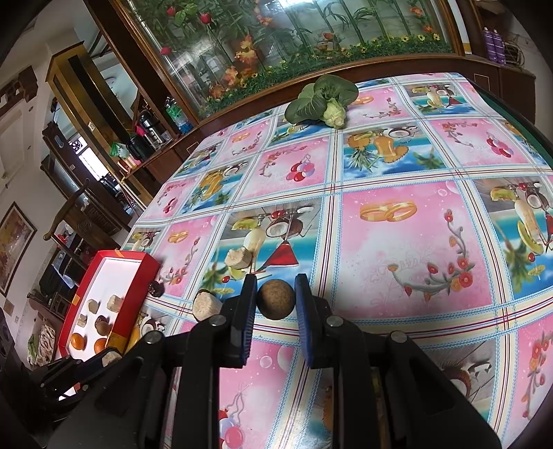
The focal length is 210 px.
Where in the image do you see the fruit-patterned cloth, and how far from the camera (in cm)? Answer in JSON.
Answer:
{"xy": [414, 241], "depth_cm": 14.0}

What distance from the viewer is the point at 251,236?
22.9 cm

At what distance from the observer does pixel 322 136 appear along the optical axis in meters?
0.316

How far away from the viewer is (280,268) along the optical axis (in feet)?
0.603

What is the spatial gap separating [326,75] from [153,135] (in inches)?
69.27

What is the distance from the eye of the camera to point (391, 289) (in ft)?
0.419

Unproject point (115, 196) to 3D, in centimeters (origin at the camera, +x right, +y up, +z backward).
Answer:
(-280.0, 54.6, -296.3)

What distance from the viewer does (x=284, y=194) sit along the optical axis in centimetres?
25.3

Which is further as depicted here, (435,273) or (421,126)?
(421,126)

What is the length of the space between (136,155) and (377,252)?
1842 mm

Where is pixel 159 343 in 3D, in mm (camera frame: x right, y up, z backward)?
(-42, -43, -62)

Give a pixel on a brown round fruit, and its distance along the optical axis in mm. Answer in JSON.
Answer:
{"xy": [276, 298], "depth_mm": 113}

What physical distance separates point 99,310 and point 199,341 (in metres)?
0.361

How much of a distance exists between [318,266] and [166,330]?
0.174 meters

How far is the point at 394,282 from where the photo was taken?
129mm

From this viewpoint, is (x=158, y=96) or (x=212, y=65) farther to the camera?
(x=158, y=96)

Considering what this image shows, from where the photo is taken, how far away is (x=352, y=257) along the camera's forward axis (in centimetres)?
15.8

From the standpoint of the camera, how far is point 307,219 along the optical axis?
208 millimetres
